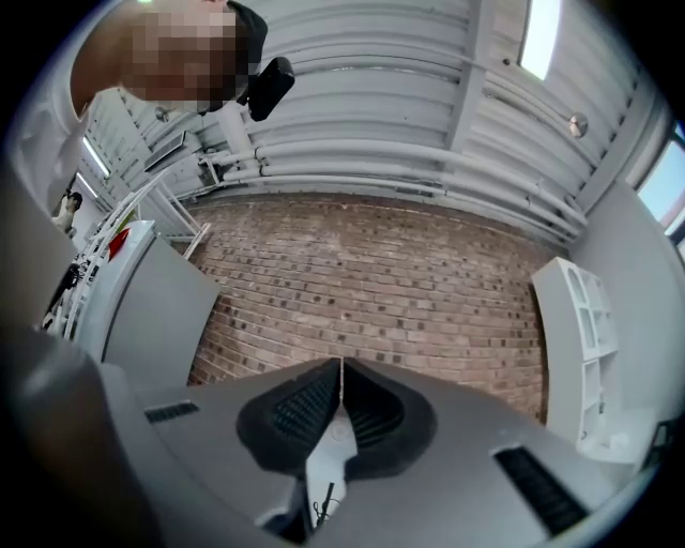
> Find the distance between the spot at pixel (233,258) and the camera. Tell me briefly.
Approximately 1.03 m.
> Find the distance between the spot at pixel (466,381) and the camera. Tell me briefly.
Approximately 0.60 m.
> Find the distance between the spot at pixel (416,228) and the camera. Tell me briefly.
Approximately 1.08 m.
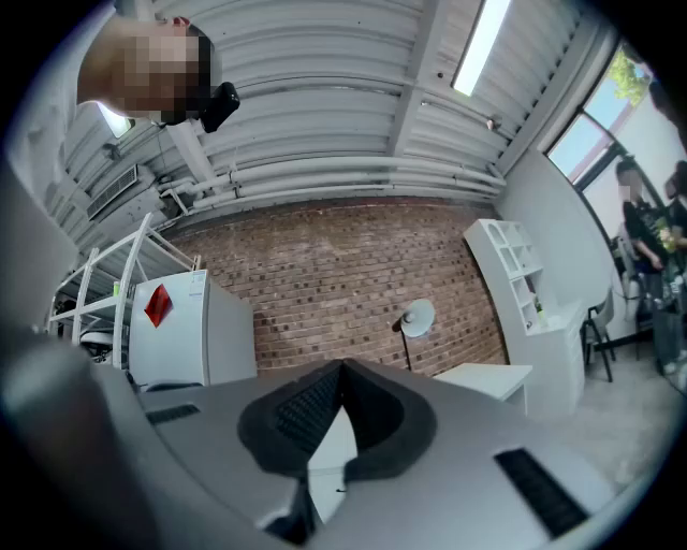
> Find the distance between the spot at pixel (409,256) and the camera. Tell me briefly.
Approximately 1.40 m.
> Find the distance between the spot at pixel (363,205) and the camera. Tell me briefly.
Approximately 1.59 m.
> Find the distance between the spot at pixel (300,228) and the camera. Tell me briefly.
Approximately 1.41 m.
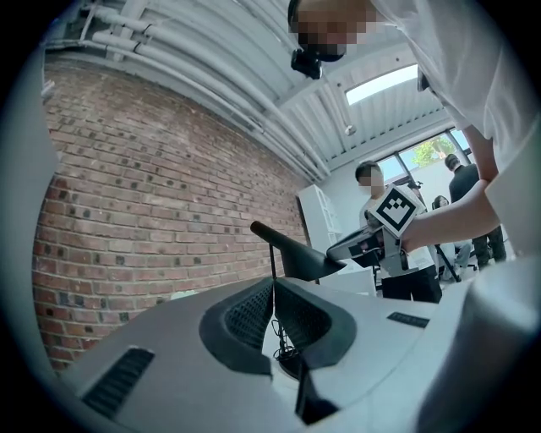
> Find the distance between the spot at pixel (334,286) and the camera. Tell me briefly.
Approximately 1.27 m.
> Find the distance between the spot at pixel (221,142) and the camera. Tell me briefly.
Approximately 1.00 m.
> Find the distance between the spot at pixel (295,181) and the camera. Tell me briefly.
Approximately 2.03 m.
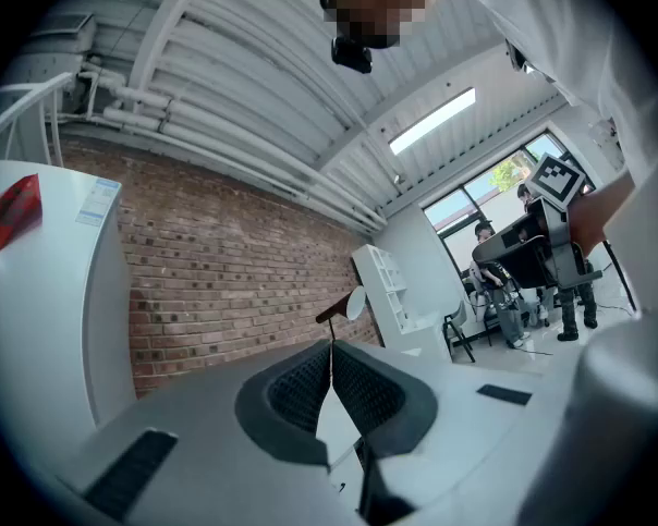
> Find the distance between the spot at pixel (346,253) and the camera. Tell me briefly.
Approximately 2.24 m.
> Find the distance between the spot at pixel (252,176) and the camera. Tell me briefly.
Approximately 1.48 m.
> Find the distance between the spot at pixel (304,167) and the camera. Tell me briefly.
Approximately 1.43 m.
